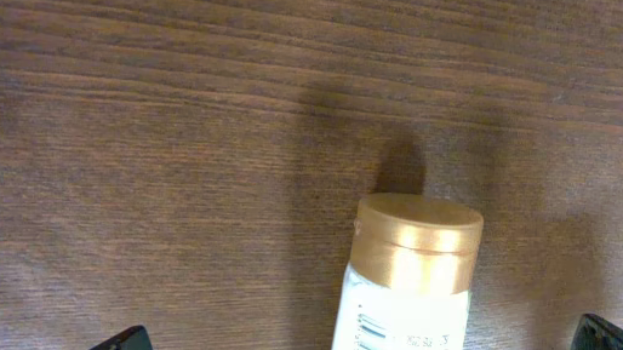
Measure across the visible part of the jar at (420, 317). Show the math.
Physical span ≈ 4.9 cm
Edge pixels: (339, 305), (466, 325)
Apparent span = √((466 - 339)² + (325 - 305)²) = 129 px
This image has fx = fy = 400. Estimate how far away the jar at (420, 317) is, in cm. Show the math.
Depth = focal length · physical span / apparent span = 400 · 4.9 / 129 = 15.2 cm
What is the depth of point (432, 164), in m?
0.175
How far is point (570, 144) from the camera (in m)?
0.189
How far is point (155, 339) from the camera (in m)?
0.168
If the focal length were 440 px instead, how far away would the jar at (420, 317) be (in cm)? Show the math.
Depth = focal length · physical span / apparent span = 440 · 4.9 / 129 = 16.7 cm
